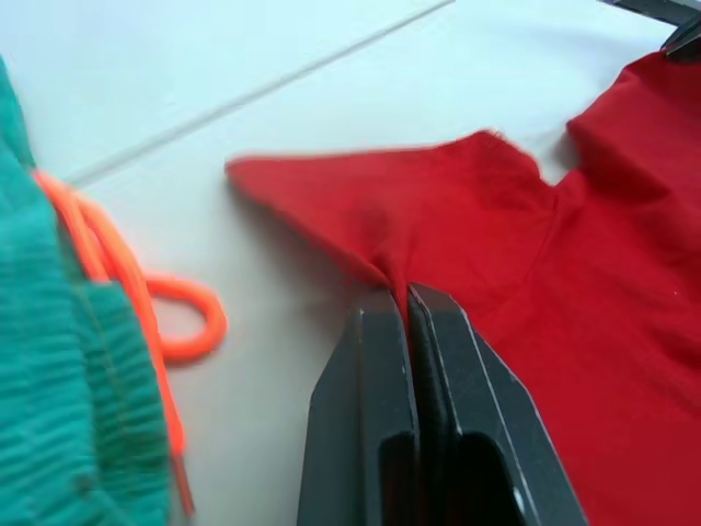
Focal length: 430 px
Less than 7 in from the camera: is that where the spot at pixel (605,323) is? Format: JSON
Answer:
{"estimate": true}
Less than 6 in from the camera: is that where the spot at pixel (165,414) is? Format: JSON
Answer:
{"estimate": true}
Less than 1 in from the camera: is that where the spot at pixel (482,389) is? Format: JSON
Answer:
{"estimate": false}
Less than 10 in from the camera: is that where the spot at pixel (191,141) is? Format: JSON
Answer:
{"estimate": true}
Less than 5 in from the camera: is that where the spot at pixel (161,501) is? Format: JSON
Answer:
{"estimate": true}
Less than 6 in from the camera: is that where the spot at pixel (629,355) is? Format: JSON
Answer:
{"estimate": true}
